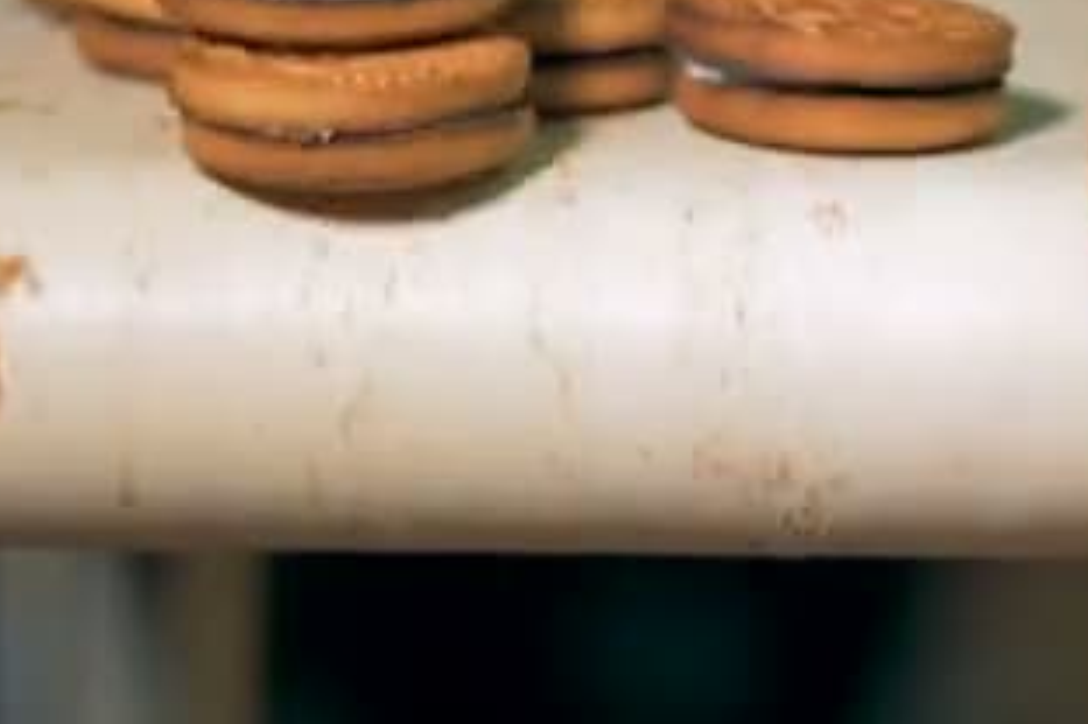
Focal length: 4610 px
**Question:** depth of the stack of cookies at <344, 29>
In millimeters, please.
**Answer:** Approximately 653 millimeters.

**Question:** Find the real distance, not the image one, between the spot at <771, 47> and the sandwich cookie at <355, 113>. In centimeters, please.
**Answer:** Approximately 6.9 centimeters.

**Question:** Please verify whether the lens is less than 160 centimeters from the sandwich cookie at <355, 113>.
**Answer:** Yes.

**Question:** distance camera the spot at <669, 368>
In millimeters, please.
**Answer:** Approximately 658 millimeters.

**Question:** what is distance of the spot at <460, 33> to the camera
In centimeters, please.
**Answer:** Approximately 67.0 centimeters.

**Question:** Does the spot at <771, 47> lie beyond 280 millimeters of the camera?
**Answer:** Yes.

